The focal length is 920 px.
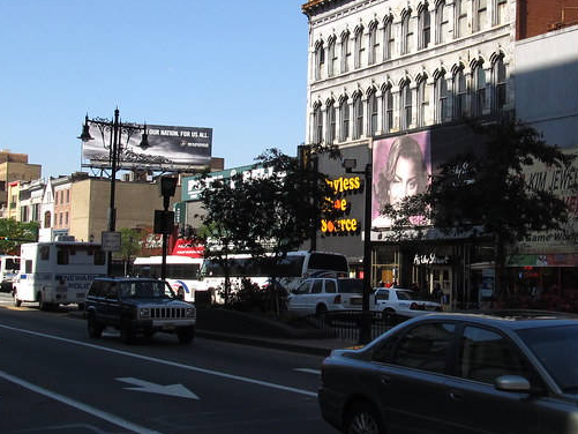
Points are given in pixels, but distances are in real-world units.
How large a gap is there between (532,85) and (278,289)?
59.2 ft

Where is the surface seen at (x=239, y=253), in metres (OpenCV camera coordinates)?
(-1.49, 1.10, 28.14)

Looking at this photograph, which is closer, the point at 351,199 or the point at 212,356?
the point at 212,356

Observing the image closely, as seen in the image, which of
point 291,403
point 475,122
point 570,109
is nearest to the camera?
point 291,403

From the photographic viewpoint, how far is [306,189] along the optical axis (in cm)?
2631

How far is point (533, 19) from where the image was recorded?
4139 centimetres

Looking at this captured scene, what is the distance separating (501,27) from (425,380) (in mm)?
36676

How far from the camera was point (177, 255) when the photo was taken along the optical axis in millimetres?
54694

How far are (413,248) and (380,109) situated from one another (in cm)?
2089

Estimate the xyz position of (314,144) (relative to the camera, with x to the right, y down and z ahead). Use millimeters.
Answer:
(1501, -4209, 53327)

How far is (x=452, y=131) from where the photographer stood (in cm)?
4375

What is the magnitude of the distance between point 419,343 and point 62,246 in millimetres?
35472

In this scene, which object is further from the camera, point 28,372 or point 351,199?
point 351,199

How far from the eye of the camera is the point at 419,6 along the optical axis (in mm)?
46966

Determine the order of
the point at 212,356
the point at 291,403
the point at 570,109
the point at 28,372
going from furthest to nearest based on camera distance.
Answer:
the point at 570,109, the point at 212,356, the point at 28,372, the point at 291,403

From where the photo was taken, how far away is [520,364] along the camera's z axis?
673 centimetres

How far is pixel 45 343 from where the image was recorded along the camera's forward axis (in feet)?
74.9

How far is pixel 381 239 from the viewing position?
48.0 meters

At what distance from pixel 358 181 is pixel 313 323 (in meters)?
25.3

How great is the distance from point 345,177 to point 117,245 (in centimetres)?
1634

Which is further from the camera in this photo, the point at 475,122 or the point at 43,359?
the point at 475,122

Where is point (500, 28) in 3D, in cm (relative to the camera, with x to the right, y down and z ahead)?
(980, -876, 4174)

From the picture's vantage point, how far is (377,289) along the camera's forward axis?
3593 centimetres
